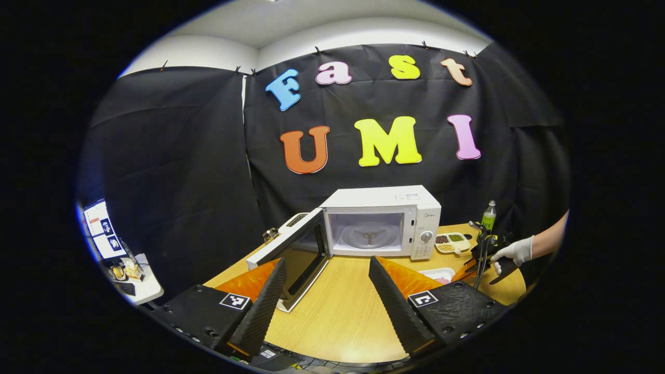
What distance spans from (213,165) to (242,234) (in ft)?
1.81

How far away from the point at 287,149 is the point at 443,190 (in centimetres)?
97.2

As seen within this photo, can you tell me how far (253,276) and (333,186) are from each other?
86.3 cm

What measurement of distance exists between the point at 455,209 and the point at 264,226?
127.9 centimetres

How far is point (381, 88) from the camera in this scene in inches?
30.52

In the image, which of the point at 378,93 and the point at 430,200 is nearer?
the point at 430,200

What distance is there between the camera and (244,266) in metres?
0.58

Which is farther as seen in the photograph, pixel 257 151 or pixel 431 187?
pixel 257 151

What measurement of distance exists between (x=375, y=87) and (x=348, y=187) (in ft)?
2.33

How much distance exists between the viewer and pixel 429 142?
2.530 ft

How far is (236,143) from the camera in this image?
3.138 ft

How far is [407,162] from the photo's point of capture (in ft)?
2.74

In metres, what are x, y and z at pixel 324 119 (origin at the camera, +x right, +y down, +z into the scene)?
(-0.035, -0.477, 0.908)

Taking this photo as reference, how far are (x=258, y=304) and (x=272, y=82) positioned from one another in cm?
132.9

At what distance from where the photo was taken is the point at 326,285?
474mm

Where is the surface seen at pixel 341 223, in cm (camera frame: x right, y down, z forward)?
(4.6, 16.1, 70.0)

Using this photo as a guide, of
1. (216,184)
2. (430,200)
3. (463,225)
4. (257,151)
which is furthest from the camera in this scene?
(257,151)

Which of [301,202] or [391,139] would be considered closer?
[391,139]

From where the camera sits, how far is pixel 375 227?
2.365ft

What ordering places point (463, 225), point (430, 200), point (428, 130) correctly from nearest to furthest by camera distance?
point (430, 200) < point (463, 225) < point (428, 130)

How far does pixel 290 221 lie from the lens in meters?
0.69

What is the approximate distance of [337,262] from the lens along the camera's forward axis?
0.60 m

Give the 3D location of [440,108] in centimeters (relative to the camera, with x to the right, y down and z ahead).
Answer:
(63.7, -53.6, 69.6)
